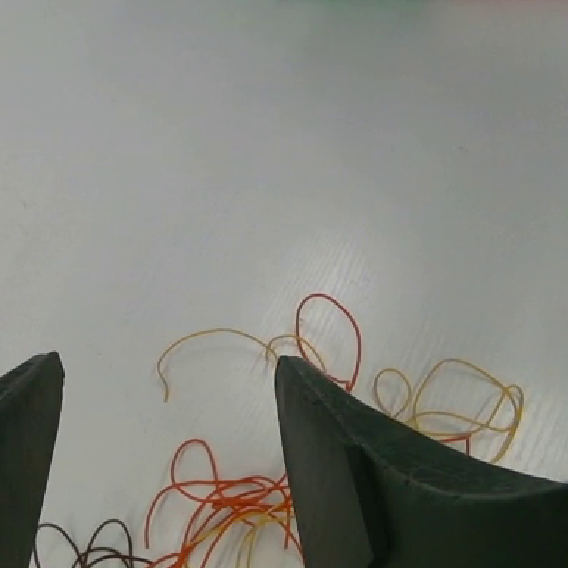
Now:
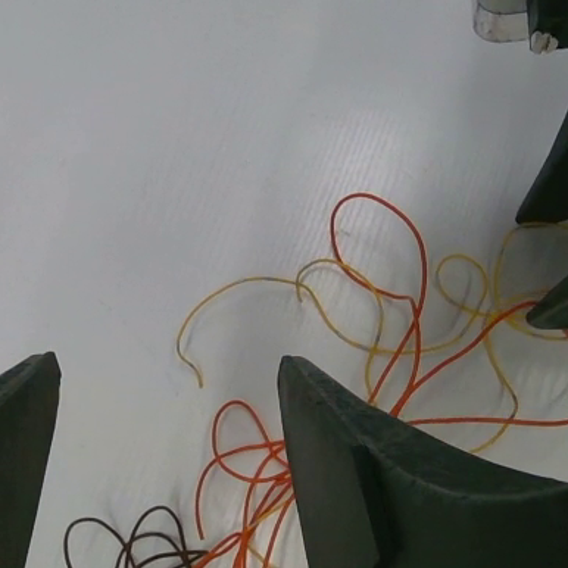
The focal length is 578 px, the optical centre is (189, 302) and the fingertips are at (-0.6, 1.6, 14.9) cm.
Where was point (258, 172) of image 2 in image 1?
[239, 260]
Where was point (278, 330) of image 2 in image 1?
[244, 383]
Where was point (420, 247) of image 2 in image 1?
[358, 343]
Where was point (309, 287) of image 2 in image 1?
[276, 353]
